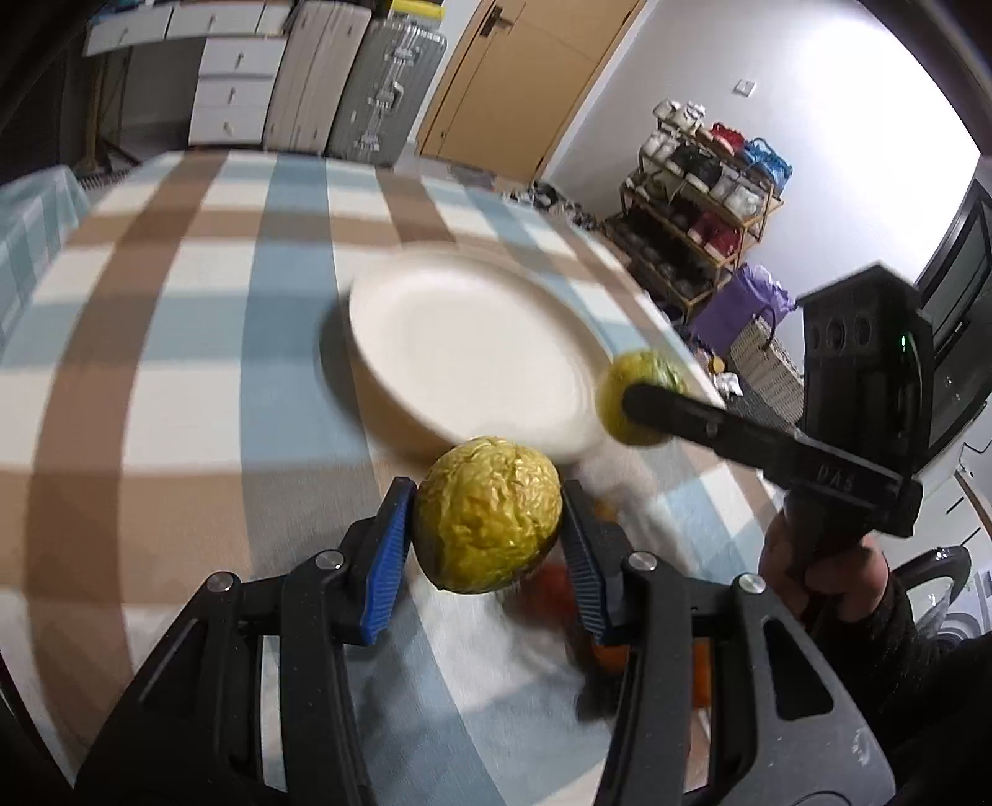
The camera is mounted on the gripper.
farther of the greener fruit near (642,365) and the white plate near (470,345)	white plate
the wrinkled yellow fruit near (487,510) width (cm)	4.2
